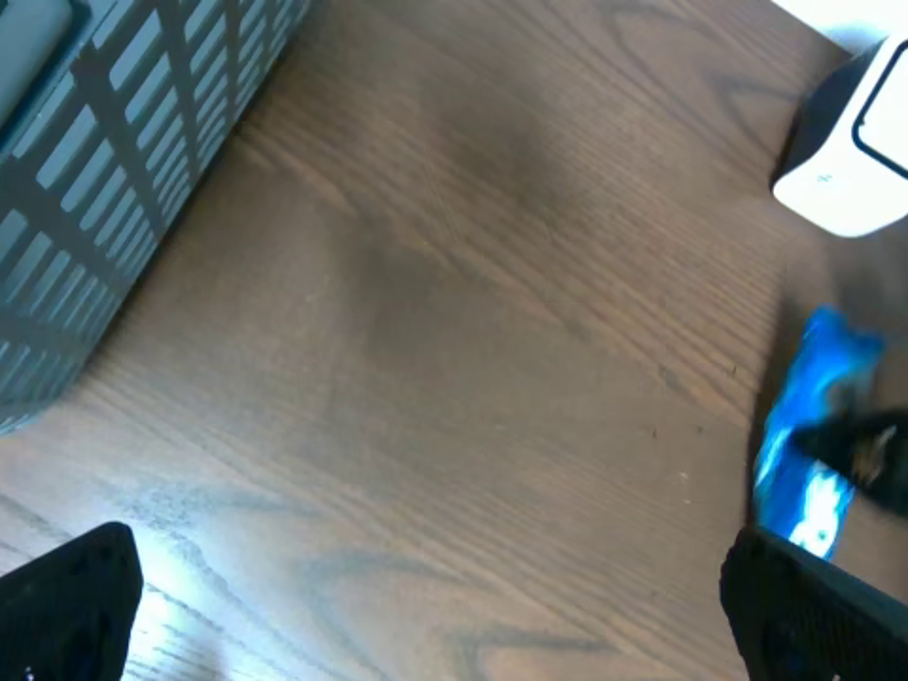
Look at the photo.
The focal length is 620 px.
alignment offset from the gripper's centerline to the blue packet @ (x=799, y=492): 26 cm right, 21 cm down.
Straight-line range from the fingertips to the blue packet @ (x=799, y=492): 43 cm.
